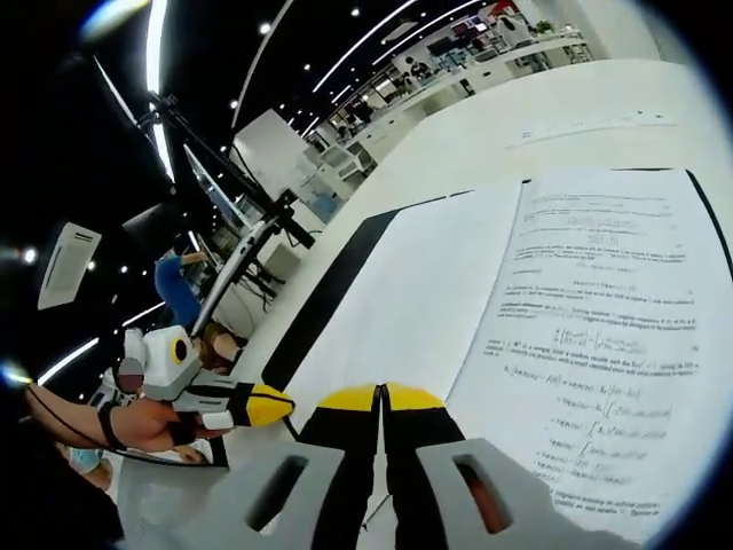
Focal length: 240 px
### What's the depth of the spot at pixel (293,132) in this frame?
around 386.2 cm

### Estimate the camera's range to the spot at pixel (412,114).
around 211.3 cm

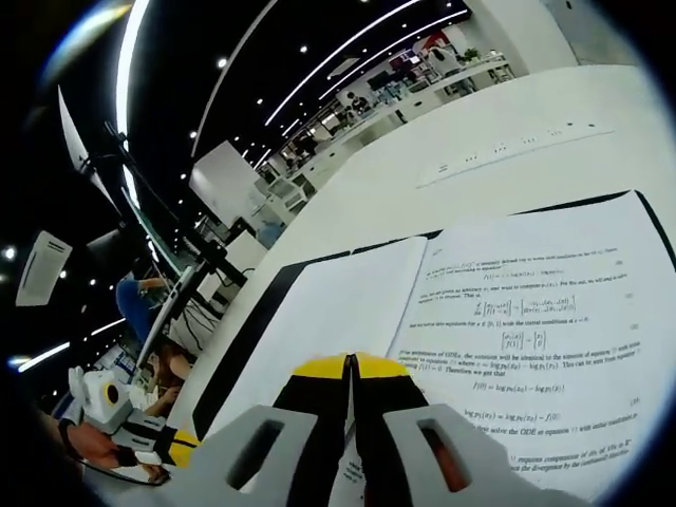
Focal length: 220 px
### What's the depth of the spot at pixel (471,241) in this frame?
around 15.0 cm

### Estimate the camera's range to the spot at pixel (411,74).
around 290.7 cm

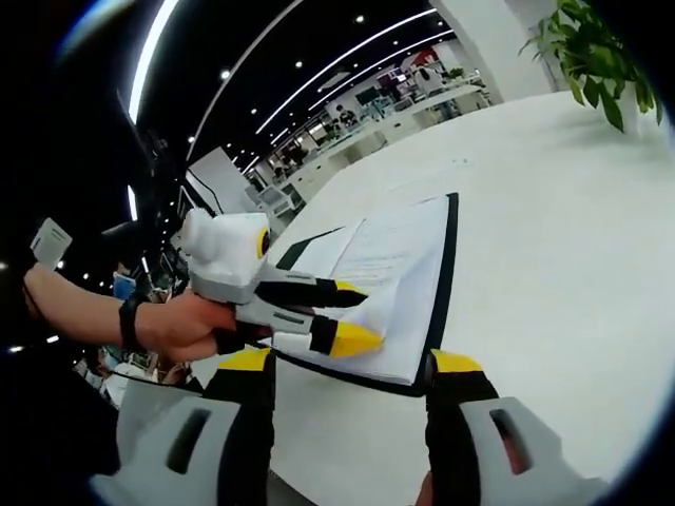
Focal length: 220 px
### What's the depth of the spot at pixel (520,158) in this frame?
around 29.5 cm

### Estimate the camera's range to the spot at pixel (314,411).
around 19.7 cm

